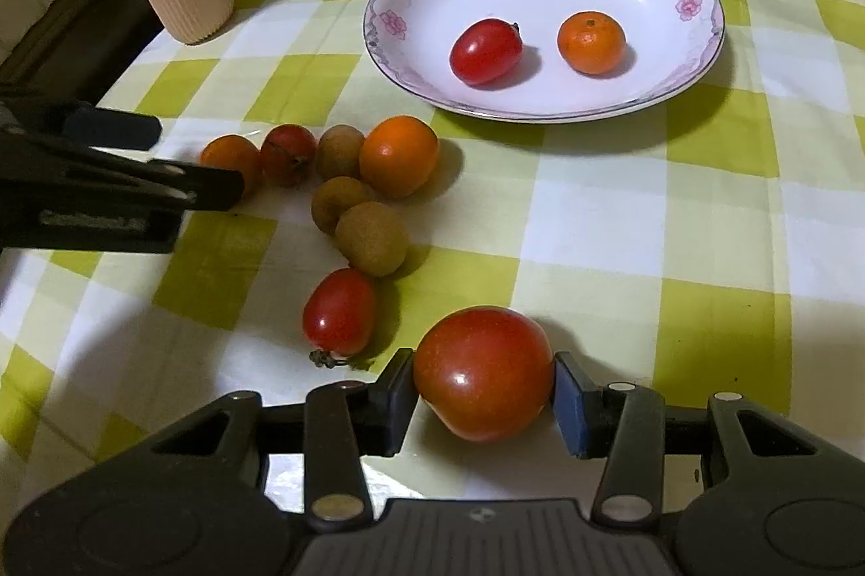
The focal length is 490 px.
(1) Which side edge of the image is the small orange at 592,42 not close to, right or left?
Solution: left
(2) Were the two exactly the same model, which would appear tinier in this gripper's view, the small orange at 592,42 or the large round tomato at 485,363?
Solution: the small orange
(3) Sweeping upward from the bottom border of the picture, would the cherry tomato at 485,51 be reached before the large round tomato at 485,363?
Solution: no
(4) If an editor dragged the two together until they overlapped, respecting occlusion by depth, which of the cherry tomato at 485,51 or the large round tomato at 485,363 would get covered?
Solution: the cherry tomato
